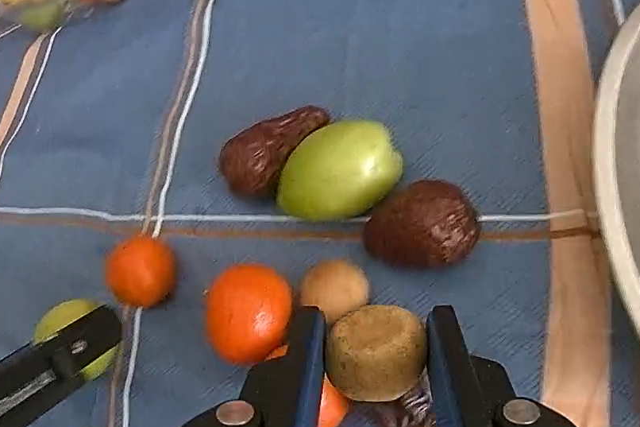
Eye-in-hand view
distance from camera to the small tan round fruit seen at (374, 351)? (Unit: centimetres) 10.0 centimetres
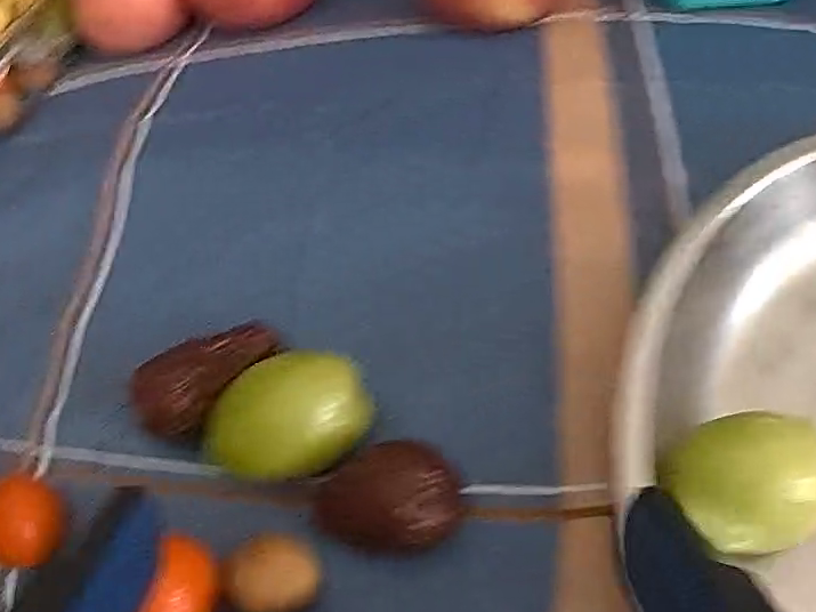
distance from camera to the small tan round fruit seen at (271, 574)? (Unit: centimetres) 18.3 centimetres
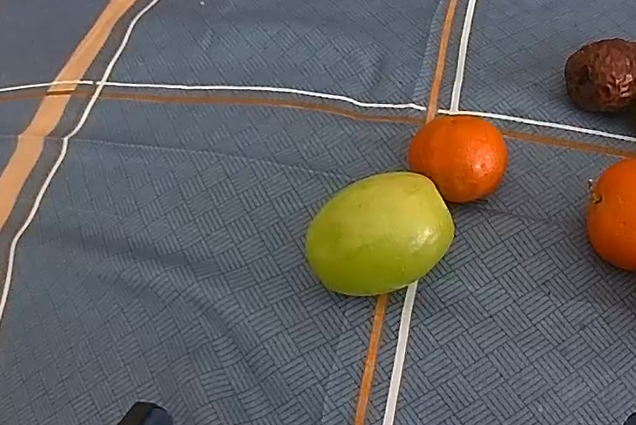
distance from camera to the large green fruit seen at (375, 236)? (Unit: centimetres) 16.6 centimetres
